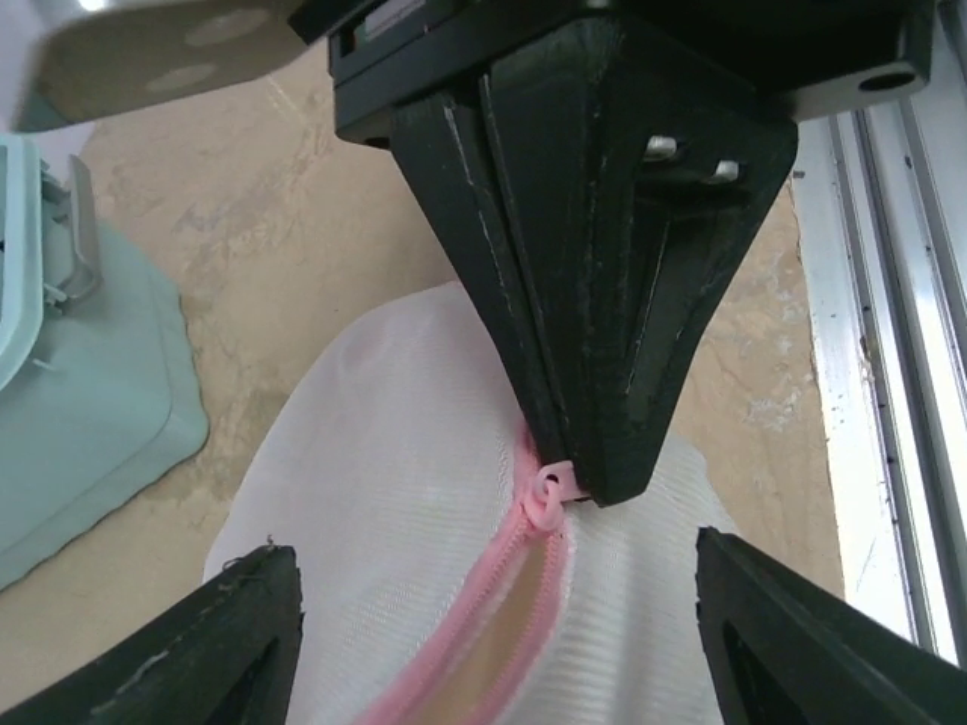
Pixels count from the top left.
Q1. Would the bag at pixel x=515, y=577 be too far away for the gripper fingertips to reach if they can move at most 3cm in a straight line? Write 1 for yes and 0 for no.
A1. 0

Q2. Measured directly from the gripper's fingertips, is the zipper at pixel x=535, y=517 more than 3.4cm away? Write 1 for yes and 0 for no.
A2. 0

